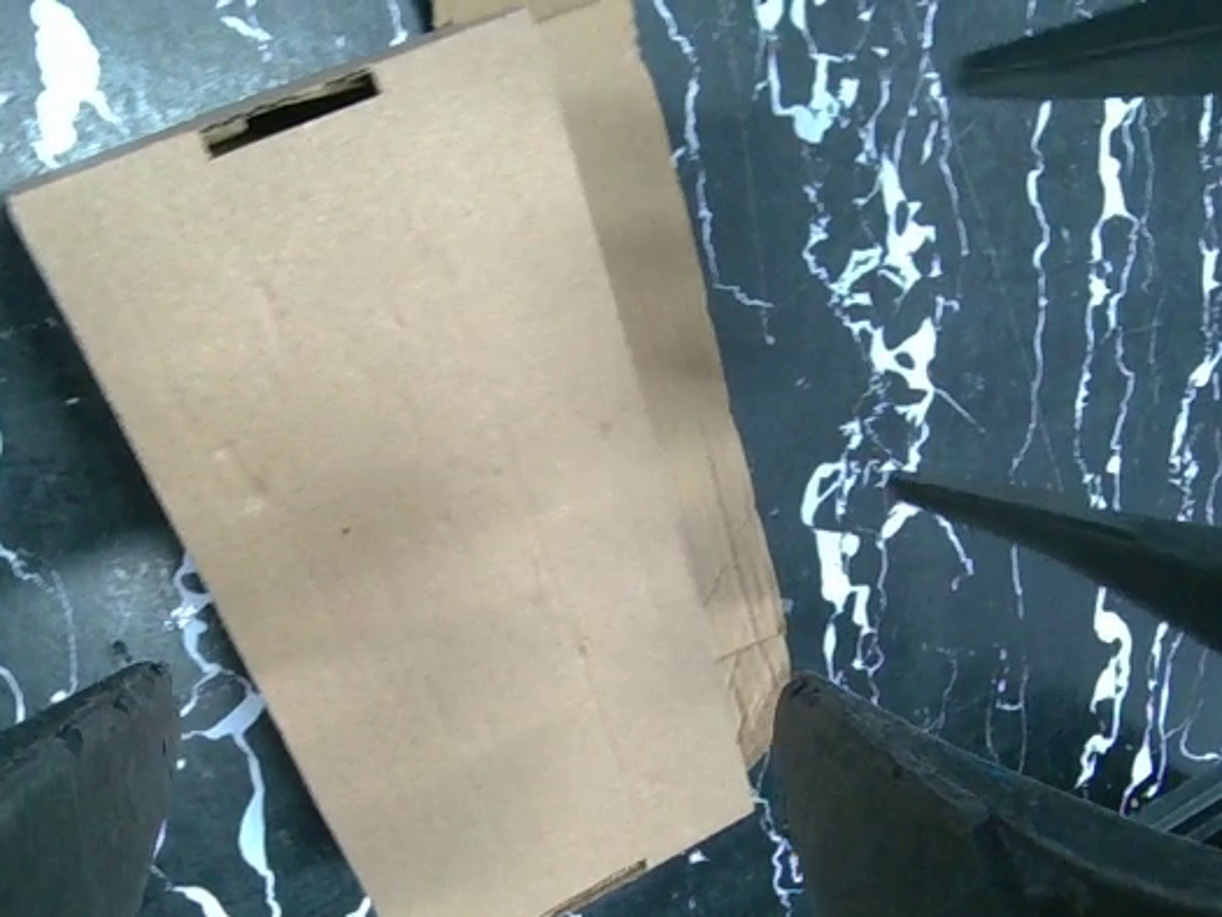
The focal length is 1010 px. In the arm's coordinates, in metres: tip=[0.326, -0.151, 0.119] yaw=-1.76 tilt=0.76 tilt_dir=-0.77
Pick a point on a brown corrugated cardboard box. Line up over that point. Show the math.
Brown corrugated cardboard box: at (331, 280)
Spot straight below the gripper: (365, 606)
Error right in the picture: about -0.005 m
Error up in the picture: about 0.058 m
Picture right, in the arm's axes = (cos(yaw), sin(yaw)) = (cos(-1.76), sin(-1.76)) = (-0.188, -0.982)
Picture up, in the arm's axes = (-sin(yaw), cos(yaw)) = (0.982, -0.188)
Move = error right * picture right + error up * picture up = -0.005 * (-0.188, -0.982) + 0.058 * (0.982, -0.188) = (0.058, -0.006) m
Goal = tip + move = (0.326, -0.151) + (0.058, -0.006) = (0.384, -0.157) m
Distance to move = sqrt(0.058^2 + (-0.006)^2) = 0.058 m
Lined up already (within 0.02 m)? 0.058 >= 0.02, so no
